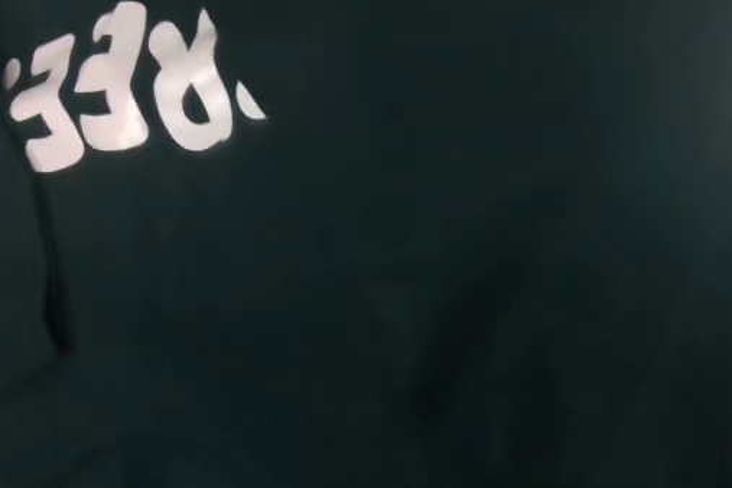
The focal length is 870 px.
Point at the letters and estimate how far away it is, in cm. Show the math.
Location: (117, 87)
Endpoints: (107, 13), (127, 148)
Span in the image = √((127 - 107)² + (148 - 13)²) = 136 px
Actual span ≈ 5.1 cm
Distance from the camera = focal length × actual span / span in the image = 870 × 5.1 / 136 = 32.6 cm
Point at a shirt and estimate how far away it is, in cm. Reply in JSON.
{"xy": [653, 360], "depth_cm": 22.3}
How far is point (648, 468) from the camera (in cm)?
22.4
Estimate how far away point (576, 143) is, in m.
0.231
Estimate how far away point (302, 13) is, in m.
0.277
